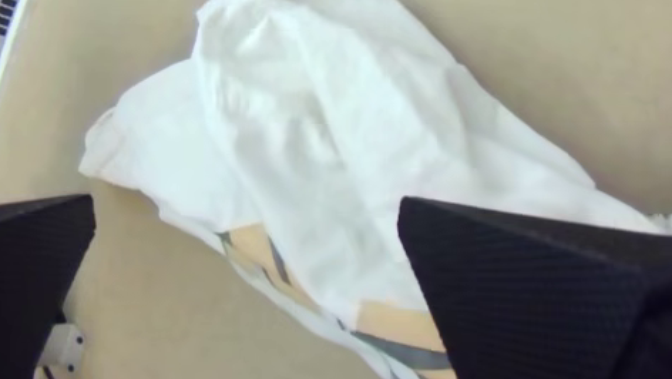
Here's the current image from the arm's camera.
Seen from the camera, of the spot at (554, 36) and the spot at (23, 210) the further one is the spot at (554, 36).
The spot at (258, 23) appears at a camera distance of 0.239 meters.
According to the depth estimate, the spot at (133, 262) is 0.395 meters from the camera.
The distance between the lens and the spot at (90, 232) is 0.101 meters.
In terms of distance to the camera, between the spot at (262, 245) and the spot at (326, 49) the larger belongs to the spot at (262, 245).
